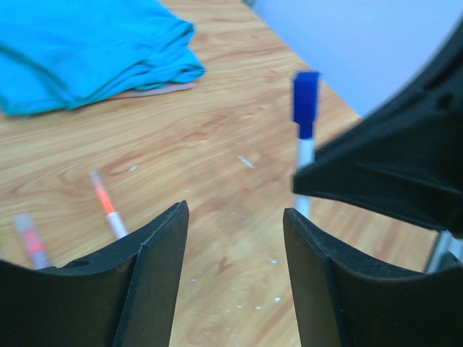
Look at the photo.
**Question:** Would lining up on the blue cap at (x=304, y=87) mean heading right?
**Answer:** Yes.

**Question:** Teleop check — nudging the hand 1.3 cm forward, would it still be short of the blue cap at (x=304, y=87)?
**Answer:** Yes.

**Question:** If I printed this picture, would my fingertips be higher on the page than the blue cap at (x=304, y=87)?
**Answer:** No.

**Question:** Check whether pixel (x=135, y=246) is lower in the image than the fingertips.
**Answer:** Yes.

